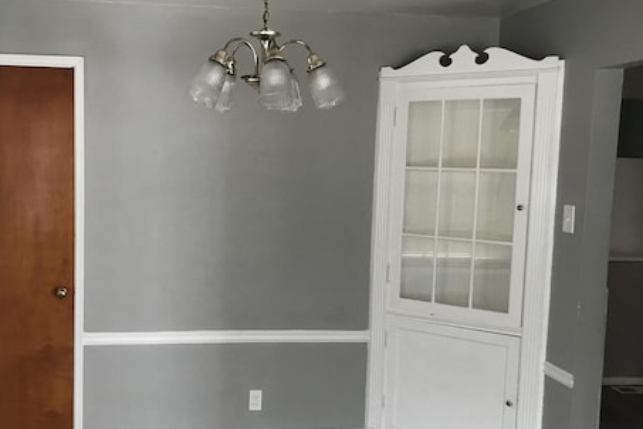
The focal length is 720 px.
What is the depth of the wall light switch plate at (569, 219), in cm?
336.5
